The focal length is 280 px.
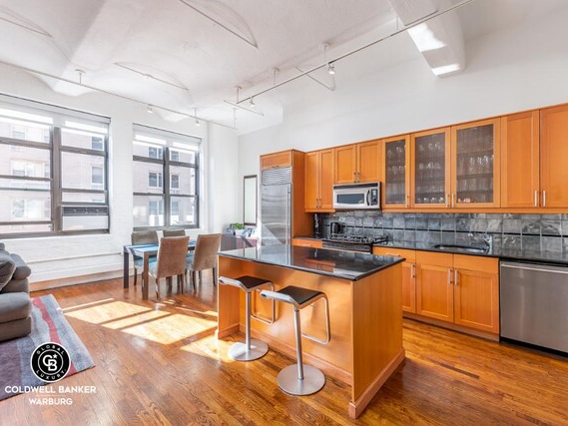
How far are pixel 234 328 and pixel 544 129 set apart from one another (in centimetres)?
370

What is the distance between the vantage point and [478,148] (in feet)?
10.1

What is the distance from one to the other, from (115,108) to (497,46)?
19.7ft

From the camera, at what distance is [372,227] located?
4.27 meters

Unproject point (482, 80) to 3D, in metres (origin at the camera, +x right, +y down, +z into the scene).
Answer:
(2.34, -1.56, 3.24)

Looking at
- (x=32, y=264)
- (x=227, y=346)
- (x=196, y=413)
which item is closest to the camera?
(x=196, y=413)

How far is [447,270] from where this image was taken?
293 cm

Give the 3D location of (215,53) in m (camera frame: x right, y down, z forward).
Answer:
(-0.84, -1.96, 3.49)

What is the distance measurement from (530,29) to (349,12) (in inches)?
79.6

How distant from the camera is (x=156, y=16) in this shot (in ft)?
9.32

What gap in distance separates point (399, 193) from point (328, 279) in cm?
200

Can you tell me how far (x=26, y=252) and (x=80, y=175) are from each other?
4.94ft

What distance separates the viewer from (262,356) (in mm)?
2521

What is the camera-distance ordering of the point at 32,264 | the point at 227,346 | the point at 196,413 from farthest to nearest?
the point at 32,264
the point at 227,346
the point at 196,413

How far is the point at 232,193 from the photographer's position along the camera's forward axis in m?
7.23

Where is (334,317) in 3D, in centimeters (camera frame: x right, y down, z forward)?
(41, 84, 224)

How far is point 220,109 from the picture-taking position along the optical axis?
5.67 meters

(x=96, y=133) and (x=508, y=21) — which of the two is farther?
(x=96, y=133)

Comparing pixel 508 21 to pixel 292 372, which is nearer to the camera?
pixel 292 372

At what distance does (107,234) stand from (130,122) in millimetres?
2193

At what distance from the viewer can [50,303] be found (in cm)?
392

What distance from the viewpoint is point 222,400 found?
197 cm

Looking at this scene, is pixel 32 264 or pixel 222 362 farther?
pixel 32 264
